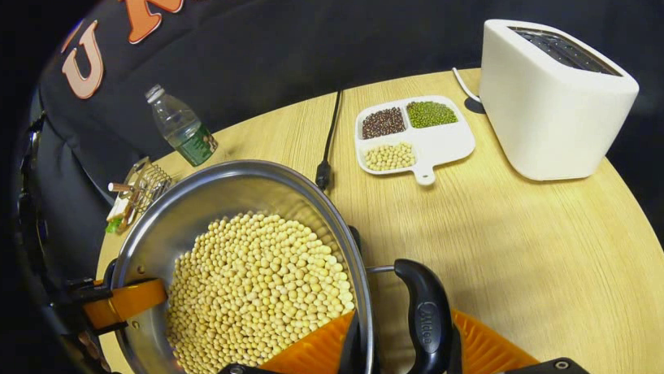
What depth would a depth sensor at the camera report for the surface at (412, 174)? Roughly is fine.
Answer: 30 cm
Measure the straight-line distance from the surface at (275, 257) to the surface at (381, 282). Roughly is fine.
Answer: 10 cm
Find the depth of the surface at (201, 336). Roughly is fine.
Answer: 19 cm
Tell me which of the surface at (464, 148) and the surface at (275, 257) sits nearer to the lens.
Answer: the surface at (275, 257)
Estimate the camera's range to the surface at (509, 134). Roughly is fine.
Answer: 23 cm
i need the depth for the surface at (381, 282)
Roughly is fine.
Answer: 22 cm
